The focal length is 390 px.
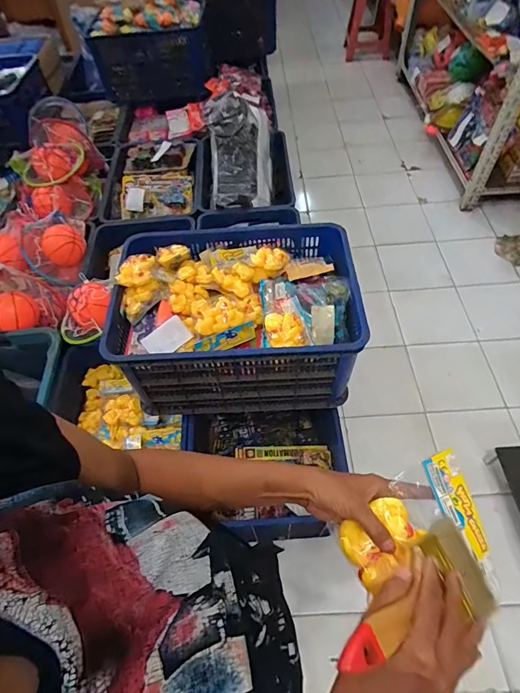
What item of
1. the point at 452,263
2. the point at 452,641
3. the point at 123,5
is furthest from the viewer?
the point at 123,5

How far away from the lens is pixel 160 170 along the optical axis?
5.998 feet

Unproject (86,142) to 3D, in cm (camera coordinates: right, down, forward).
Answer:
(-92.3, -108.5, 206.7)

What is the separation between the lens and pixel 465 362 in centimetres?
153.8

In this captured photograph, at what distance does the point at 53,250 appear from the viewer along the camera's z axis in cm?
157.0

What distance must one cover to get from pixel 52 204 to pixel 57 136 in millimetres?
570

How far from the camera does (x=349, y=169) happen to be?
2.156 m

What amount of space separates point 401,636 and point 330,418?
3.458ft

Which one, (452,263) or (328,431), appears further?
(452,263)

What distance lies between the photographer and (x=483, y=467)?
130.3 centimetres

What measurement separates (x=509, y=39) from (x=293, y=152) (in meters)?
1.002

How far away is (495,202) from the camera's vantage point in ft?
6.377

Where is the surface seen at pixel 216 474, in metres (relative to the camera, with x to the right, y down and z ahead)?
(-0.047, 0.137, 0.413)

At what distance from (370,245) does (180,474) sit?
173.5cm

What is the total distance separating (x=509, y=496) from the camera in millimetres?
1248

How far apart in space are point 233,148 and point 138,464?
1.596 m

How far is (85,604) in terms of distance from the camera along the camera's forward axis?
0.195 meters

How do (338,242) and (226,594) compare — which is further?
(338,242)

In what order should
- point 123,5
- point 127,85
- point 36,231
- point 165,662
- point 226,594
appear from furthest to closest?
point 127,85, point 123,5, point 36,231, point 226,594, point 165,662

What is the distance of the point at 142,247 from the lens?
1128 millimetres

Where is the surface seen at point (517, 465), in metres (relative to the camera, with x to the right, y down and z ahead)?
(0.805, 0.371, 1.215)

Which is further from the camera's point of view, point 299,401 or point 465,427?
point 465,427

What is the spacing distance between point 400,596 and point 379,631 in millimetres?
37
